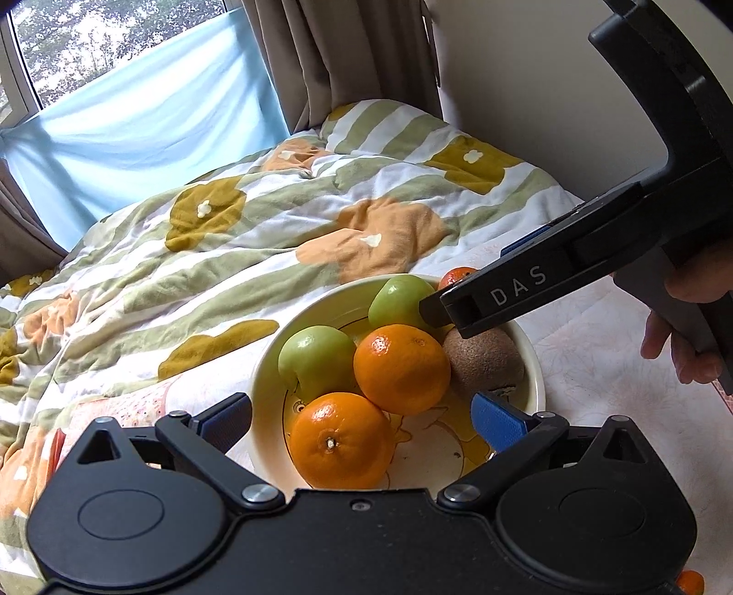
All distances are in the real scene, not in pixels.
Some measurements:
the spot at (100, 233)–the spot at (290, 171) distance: 0.742 m.
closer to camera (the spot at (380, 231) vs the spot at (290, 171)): The spot at (380, 231).
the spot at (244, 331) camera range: 0.554 m.
